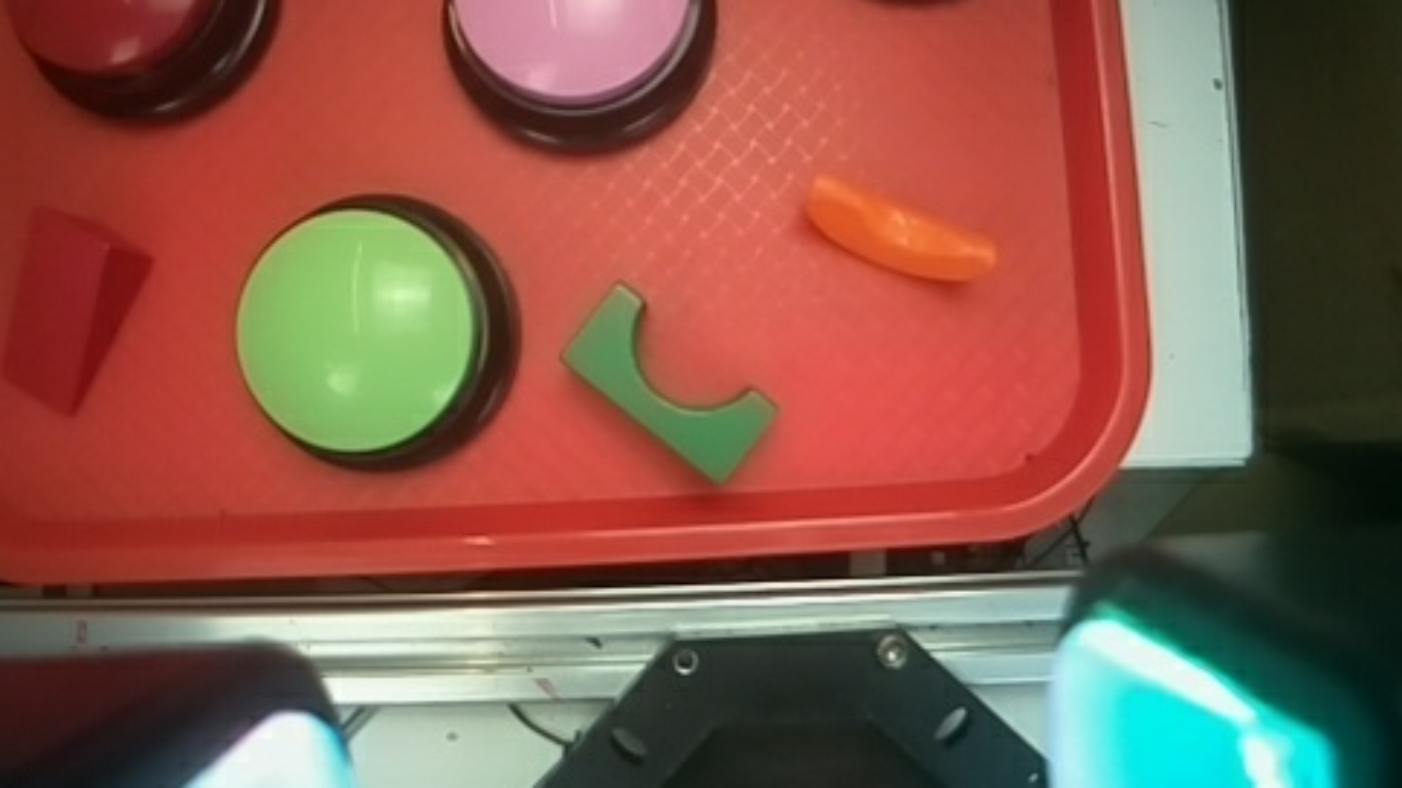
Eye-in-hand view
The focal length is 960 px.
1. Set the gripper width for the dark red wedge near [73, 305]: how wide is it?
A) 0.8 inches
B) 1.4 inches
B) 1.4 inches
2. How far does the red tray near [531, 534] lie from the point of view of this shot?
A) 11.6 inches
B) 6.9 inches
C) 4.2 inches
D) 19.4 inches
A) 11.6 inches
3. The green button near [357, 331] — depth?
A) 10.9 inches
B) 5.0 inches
A) 10.9 inches
